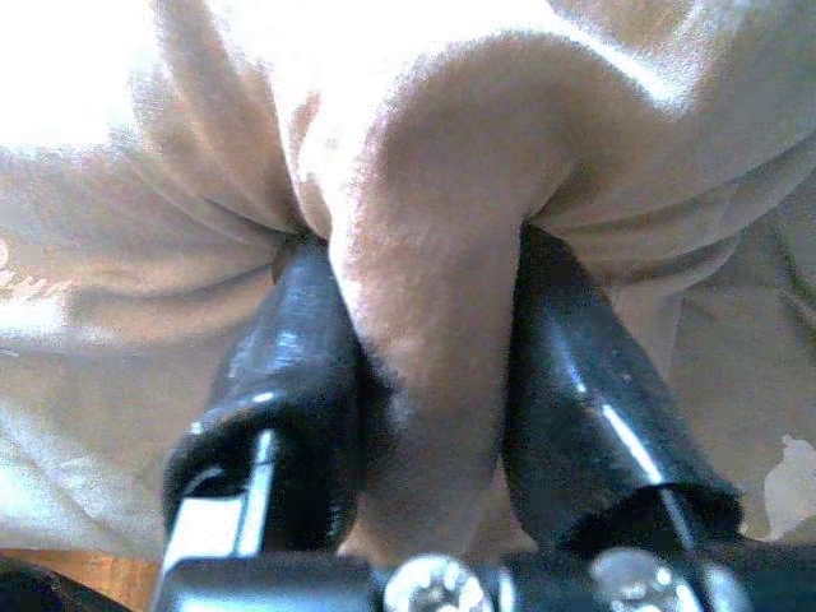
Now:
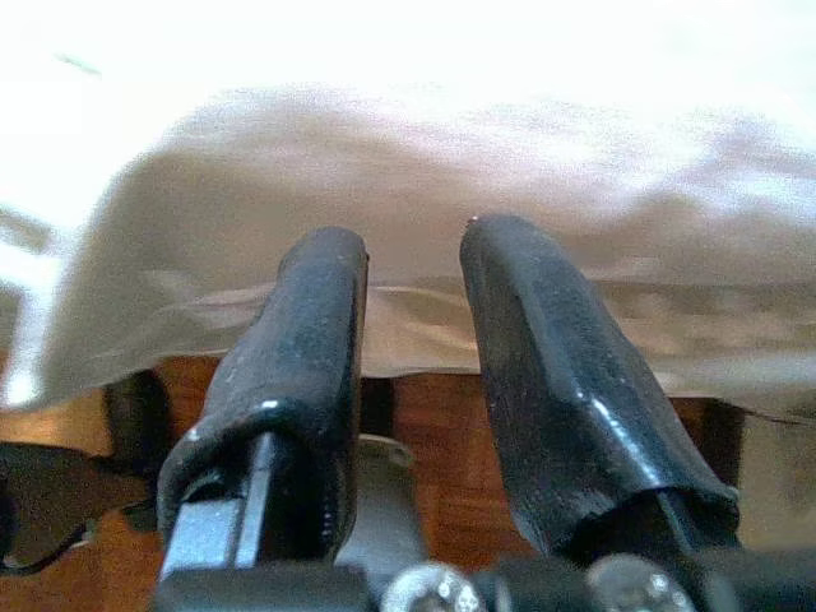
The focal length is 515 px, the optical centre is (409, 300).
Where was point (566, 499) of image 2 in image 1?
on the gripper
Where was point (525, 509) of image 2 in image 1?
on the gripper
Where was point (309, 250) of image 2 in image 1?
moved
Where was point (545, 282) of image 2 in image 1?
moved
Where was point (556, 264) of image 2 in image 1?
moved
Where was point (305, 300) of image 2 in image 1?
moved
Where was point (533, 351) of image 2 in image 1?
on the gripper
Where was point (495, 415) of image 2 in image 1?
on the gripper
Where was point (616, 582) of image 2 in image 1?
on the gripper
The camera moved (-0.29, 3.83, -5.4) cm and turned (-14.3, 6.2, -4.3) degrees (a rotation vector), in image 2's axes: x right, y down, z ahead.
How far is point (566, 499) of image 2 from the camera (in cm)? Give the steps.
Same point in image 1: it moves with the camera, so can't triangulate
Depth by eye ~ 6.1 cm
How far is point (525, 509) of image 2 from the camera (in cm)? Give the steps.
Same point in image 1: it moves with the camera, so can't triangulate
Depth by eye ~ 6.8 cm
